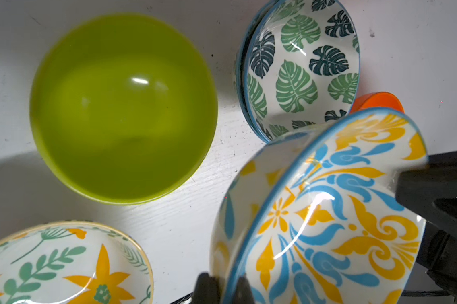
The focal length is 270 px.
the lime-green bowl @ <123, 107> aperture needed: 0.107m
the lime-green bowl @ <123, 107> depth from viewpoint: 0.206m
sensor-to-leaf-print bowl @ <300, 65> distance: 0.250m
